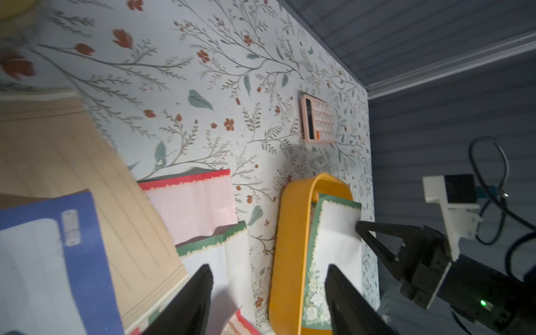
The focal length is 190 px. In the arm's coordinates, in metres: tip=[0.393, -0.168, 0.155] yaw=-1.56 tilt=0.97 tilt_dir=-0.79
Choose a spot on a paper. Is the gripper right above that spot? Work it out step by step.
Paper: at (334, 247)
Where the gripper would land: (171, 236)
Gap right in the image ~ 0.203 m
Gap up in the image ~ -0.033 m
Image right, in the arm's axes = (cos(yaw), sin(yaw)) = (cos(-1.56), sin(-1.56)) = (0.011, -1.000)
Image up, in the arm's axes = (-sin(yaw), cos(yaw)) = (1.000, 0.011)
Move = gap right * image right + gap up * image up = 0.203 * (0.011, -1.000) + (-0.033) * (1.000, 0.011) = (-0.031, -0.203) m
Target = tip + move = (0.393, -0.168) + (-0.031, -0.203) = (0.362, -0.371) m
Length of the move = sqrt((-0.031)**2 + (-0.203)**2) = 0.205 m
Lined up (within 0.02 m)? 0.205 >= 0.02, so no
